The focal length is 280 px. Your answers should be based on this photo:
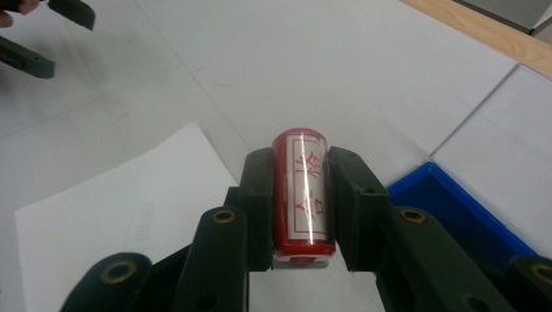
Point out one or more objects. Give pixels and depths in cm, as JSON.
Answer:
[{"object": "blue tray", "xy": [449, 211], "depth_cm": 19.5}, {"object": "red cylindrical stamp", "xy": [302, 191], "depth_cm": 8.5}]

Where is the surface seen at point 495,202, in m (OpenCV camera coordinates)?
(0.167, 0.036, 0.213)

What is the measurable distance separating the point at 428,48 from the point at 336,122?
0.164 m

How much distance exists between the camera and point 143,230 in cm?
20.6

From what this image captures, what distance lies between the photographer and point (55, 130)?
10.48 inches

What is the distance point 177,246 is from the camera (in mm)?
199

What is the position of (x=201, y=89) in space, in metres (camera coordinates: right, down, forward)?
(-0.078, -0.070, 0.295)

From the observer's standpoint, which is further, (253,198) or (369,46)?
(369,46)

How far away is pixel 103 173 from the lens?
237 millimetres

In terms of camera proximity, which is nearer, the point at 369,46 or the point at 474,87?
the point at 474,87

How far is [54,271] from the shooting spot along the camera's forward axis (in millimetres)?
192

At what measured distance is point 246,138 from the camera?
255 millimetres

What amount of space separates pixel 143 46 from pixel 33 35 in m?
0.147

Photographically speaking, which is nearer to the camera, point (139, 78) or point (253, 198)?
point (253, 198)

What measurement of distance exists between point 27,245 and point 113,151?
9.1cm

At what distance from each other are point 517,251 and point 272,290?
0.520 ft

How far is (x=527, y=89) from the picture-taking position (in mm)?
172

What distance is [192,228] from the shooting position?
207 mm
